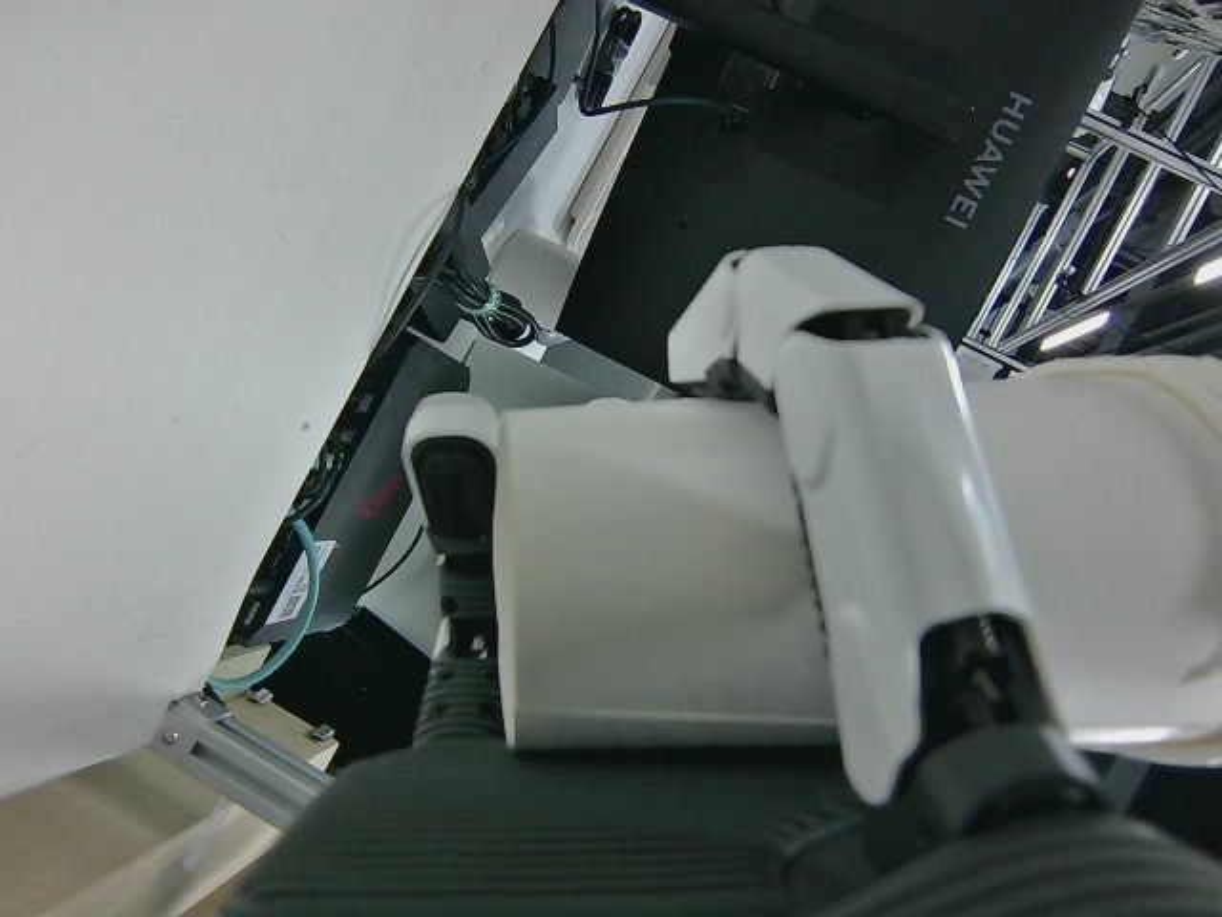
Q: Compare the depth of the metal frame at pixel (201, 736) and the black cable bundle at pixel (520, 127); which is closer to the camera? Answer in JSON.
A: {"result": "metal frame"}
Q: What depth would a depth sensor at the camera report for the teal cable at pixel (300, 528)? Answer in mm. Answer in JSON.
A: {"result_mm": 619}
